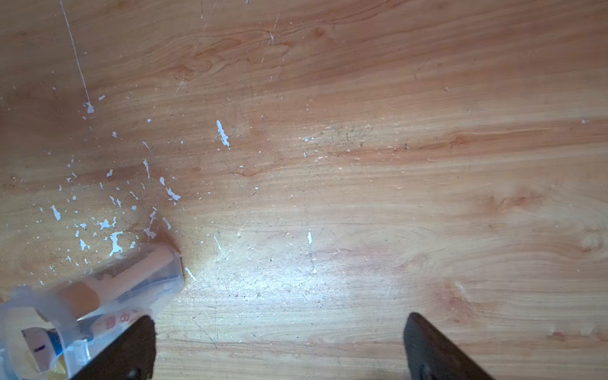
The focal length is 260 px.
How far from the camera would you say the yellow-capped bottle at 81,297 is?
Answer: 18.2 cm.
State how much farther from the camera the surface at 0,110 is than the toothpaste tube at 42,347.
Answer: 14.4 cm.
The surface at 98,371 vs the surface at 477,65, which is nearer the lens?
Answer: The surface at 98,371.
